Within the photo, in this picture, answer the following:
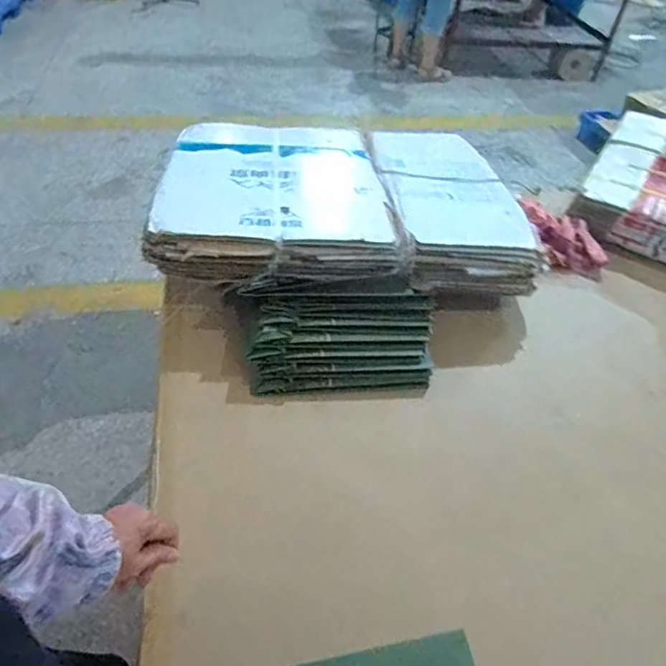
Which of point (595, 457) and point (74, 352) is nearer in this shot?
point (595, 457)

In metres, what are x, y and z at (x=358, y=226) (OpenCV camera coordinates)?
(0.040, -0.169, 0.832)

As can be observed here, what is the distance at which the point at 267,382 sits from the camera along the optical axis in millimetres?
756

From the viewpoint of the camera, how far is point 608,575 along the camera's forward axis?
0.63 meters

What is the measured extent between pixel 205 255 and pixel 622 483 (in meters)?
0.67

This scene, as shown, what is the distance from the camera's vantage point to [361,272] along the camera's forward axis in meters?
0.81

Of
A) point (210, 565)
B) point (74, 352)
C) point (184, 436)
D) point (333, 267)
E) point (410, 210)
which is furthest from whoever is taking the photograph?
point (74, 352)

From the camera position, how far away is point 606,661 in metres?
0.58

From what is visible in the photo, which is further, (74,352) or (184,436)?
(74,352)

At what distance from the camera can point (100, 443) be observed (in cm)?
152.9

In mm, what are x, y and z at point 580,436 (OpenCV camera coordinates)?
(354, 148, 750)

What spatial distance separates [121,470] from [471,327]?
1105mm

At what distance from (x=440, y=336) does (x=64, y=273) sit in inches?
70.41

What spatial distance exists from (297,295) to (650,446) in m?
0.56

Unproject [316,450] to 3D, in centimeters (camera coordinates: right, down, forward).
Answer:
(-2.3, 16.2, 72.5)

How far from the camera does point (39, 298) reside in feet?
6.48

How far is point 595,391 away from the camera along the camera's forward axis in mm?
808

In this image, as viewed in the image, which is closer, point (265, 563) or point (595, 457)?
point (265, 563)

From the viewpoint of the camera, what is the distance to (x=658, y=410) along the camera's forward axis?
80.5cm

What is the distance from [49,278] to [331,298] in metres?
1.71

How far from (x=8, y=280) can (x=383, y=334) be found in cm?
195.8

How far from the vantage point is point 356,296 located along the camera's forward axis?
0.81m

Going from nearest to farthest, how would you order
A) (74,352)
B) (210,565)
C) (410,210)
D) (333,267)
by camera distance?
1. (210,565)
2. (333,267)
3. (410,210)
4. (74,352)
